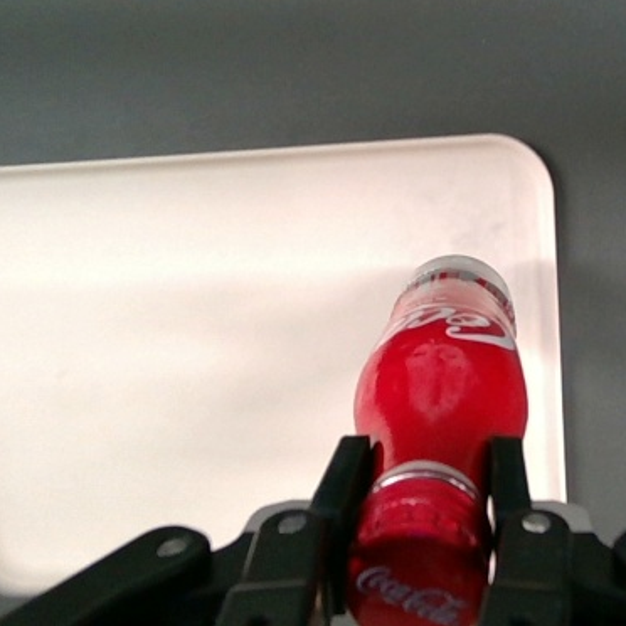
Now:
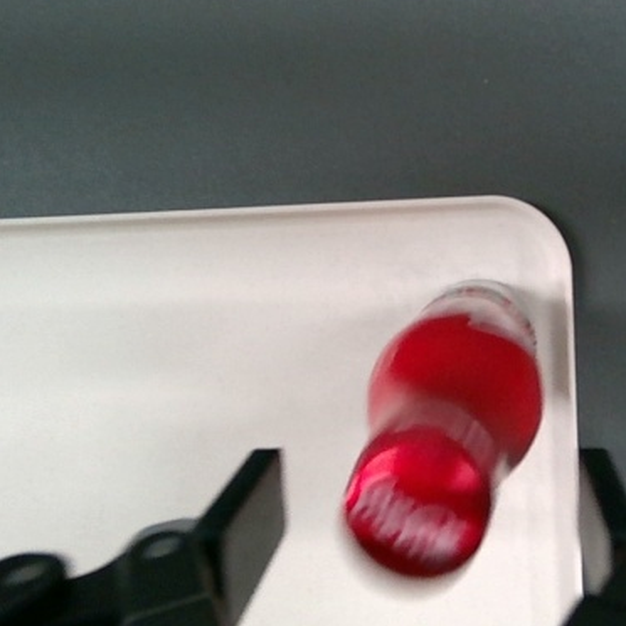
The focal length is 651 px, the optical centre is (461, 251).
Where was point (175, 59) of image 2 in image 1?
[230, 26]
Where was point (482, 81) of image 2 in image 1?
[480, 40]
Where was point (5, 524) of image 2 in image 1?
[108, 402]
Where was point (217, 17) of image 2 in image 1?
out of view
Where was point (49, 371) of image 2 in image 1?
[137, 282]
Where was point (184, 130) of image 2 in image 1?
[238, 85]
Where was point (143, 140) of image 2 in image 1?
[206, 94]
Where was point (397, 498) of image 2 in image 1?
moved
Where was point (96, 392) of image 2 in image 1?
[175, 298]
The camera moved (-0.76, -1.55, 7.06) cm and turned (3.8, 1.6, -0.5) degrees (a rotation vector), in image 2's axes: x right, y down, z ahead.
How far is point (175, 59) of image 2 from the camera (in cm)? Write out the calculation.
Match in image 1: (230, 26)
Lens distortion: small
Corrected for the turn = (230, 26) rotated by (-3.8, -1.6, 0.5) degrees = (216, 69)
Shift in x = 216 − 175 = 41 px
Pixels from centre = 216 − 461 = -245 px
Depth = (focal length × move right − pixels from centre × move ahead) / shift = (651 × (-0.76) − (-245) × 7.06) / 41 = (-494.76 − (-1729.7)) / 41 = 1234.94 / 41 = 30.1 cm
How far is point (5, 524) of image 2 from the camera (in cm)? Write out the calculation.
Match in image 1: (108, 402)
Lens distortion: too large to triangulate
Depth ≈ 30.7 cm
